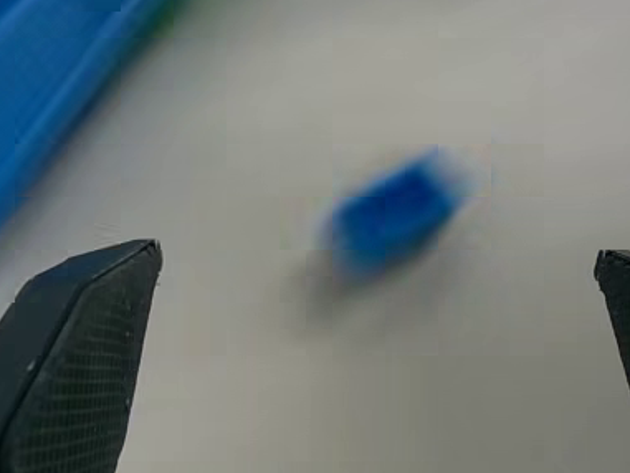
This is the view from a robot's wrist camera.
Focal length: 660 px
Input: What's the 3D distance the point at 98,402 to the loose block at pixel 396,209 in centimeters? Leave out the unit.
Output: 10.2
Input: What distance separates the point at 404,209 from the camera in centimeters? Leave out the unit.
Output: 16.3
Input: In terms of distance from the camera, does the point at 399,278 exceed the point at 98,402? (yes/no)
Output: Yes.
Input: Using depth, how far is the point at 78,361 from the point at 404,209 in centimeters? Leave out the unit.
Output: 10.7
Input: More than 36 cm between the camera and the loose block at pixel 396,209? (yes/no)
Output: No.
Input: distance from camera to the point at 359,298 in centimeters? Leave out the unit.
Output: 15.5
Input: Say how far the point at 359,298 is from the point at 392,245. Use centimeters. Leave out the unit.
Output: 1.6
